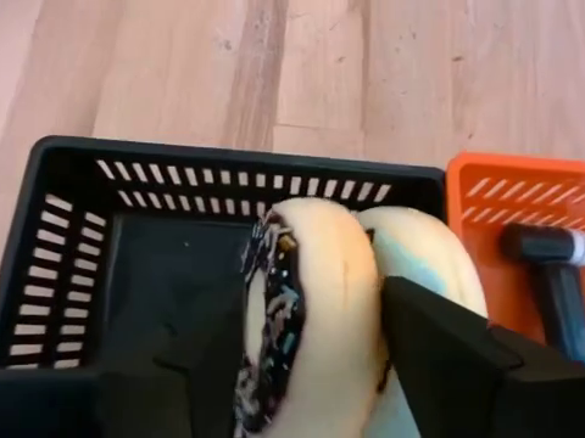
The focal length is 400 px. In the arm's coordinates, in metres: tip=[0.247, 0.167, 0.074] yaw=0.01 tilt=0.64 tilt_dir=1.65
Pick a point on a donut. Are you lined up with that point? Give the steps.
Donut: pixel (311, 303)
Spot straight below the gripper: (312, 290)
Gap right in the image ≈ -0.001 m
Gap up in the image ≈ -0.005 m
Image right, in the arm's axes = (cos(yaw), sin(yaw)) = (cos(0.01), sin(0.01)) = (1.000, 0.010)
Image up, in the arm's axes = (-sin(yaw), cos(yaw)) = (-0.010, 1.000)
Move = gap right × image right + gap up × image up = -0.001 × (1.000, 0.010) + (-0.005) × (-0.010, 1.000) = (-0.001, -0.005) m
New position = tip + move = (0.247, 0.167) + (-0.001, -0.005) = (0.246, 0.162) m
Length of the move = √((-0.001)² + (-0.005)²) = 0.005 m
Lined up (within 0.02 m)? 0.005 < 0.02, so yes
